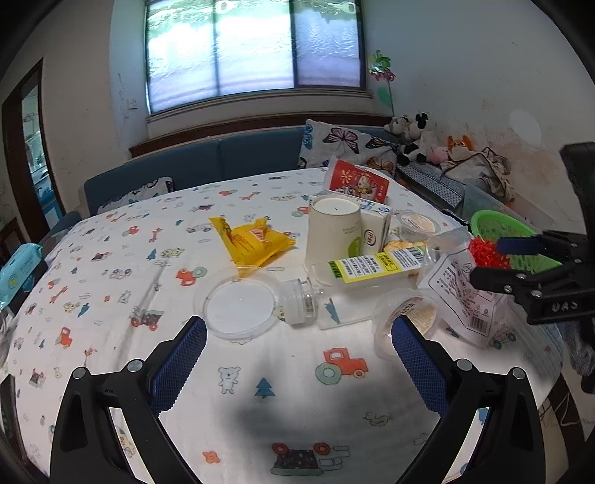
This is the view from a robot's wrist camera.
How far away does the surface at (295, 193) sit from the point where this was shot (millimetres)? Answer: 478 millimetres from the camera.
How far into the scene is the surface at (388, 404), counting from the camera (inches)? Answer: Maybe 5.7 inches.
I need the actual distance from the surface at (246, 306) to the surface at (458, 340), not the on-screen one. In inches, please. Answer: The distance is about 9.0 inches.
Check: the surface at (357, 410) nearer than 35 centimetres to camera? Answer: Yes.
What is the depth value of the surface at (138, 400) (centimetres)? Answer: It's about 4.6 centimetres away.
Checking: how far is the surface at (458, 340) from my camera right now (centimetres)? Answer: It's about 17.8 centimetres away.
